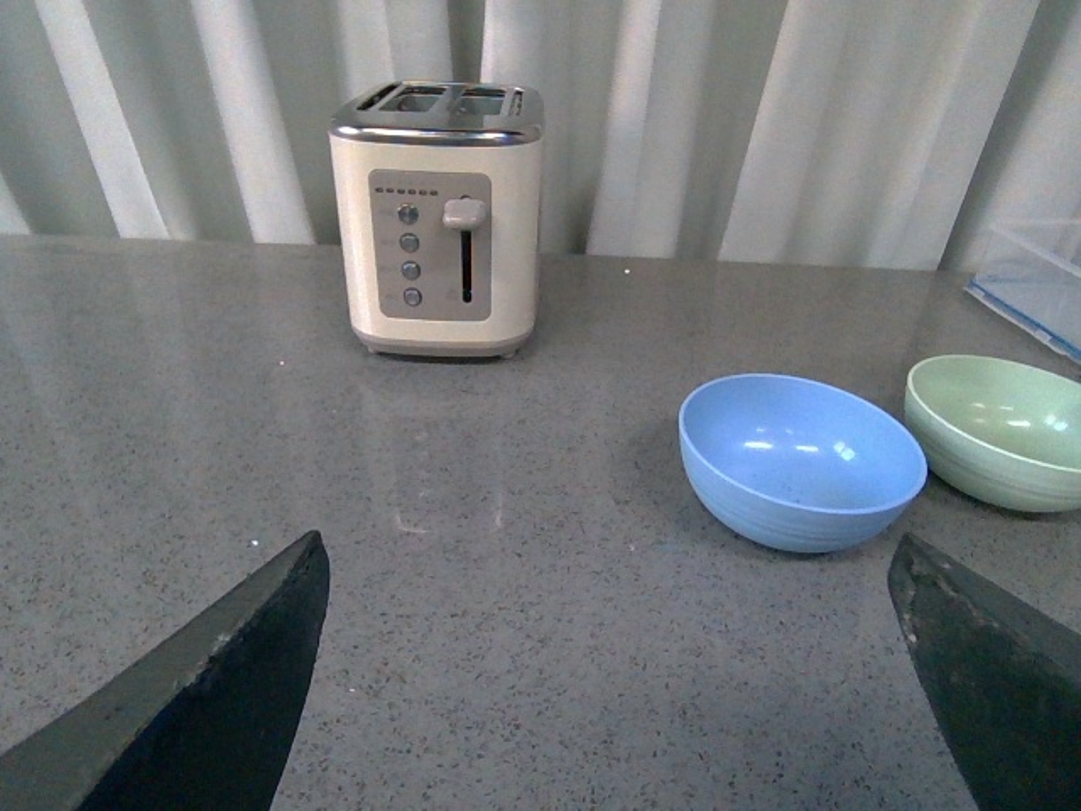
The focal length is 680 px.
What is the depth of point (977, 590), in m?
0.085
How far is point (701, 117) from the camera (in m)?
0.701
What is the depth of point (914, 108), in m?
0.703
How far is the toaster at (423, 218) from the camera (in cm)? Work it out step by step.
True size ≈ 14.1 cm
Edges: (341, 216), (538, 221)
Apparent size = √((538 − 341)² + (221 − 216)²) = 197 px
Distance = focal length × true size ÷ apparent size = 680 × 14.1 ÷ 197 = 48.7 cm
